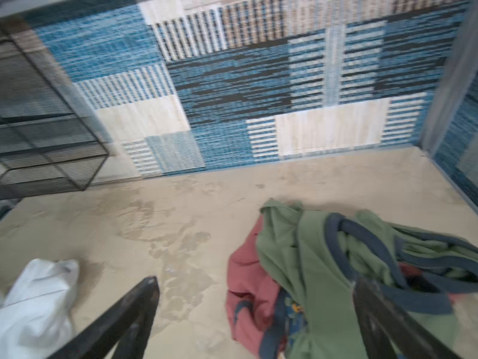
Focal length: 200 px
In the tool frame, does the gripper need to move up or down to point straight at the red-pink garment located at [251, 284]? For pointing at the red-pink garment located at [251, 284], the required vertical shift in the end effector's frame is down.
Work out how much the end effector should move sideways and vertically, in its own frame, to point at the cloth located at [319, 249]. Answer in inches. Aligning the claw with the cloth located at [319, 249] in the tool frame takes 3.0 inches right and 3.4 inches down.
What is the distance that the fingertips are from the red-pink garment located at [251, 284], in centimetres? The red-pink garment located at [251, 284] sits 21.1 centimetres from the gripper's fingertips.
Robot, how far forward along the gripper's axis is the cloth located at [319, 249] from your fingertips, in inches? The forward distance from the fingertips along the gripper's axis to the cloth located at [319, 249] is 4.3 inches.
